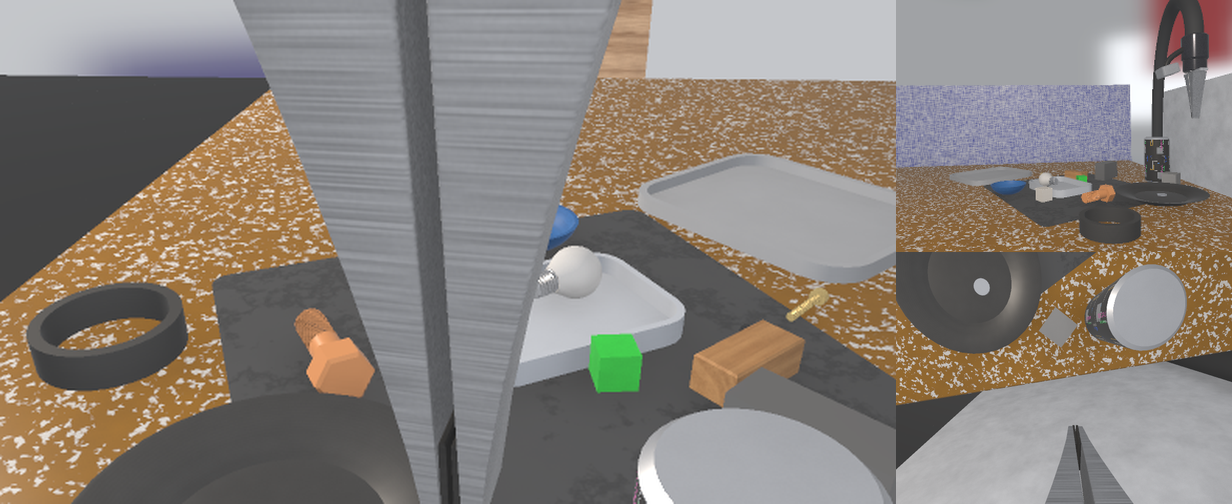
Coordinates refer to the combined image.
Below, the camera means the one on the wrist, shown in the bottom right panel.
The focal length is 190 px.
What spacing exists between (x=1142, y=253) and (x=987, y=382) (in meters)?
0.28

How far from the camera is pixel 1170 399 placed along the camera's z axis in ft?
1.64

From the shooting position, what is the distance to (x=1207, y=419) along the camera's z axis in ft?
1.27

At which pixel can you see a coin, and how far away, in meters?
[981, 287], 0.241 meters

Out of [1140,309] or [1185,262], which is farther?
[1185,262]

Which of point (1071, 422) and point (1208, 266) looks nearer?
point (1208, 266)

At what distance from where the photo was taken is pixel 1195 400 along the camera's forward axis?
1.549 feet

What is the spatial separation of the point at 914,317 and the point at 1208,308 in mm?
401

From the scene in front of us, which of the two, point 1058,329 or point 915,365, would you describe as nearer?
point 1058,329

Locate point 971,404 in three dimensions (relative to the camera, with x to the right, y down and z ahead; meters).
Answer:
(-0.353, 0.100, 0.710)

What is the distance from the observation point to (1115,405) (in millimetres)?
516

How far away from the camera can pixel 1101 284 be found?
0.836 feet

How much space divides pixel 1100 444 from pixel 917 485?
341mm

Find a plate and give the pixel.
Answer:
(954, 298)

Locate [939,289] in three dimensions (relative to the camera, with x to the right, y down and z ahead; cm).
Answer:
(-16.2, -11.5, 24.1)

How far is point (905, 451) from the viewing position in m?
1.31

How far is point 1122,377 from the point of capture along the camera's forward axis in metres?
0.73

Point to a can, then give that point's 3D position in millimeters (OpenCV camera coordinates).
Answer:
[1138, 309], at (59, -54, 148)

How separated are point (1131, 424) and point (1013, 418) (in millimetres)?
319

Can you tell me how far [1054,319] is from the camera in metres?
0.23

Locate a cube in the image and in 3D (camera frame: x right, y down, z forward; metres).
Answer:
[1058,327], at (-0.007, -0.063, 0.233)
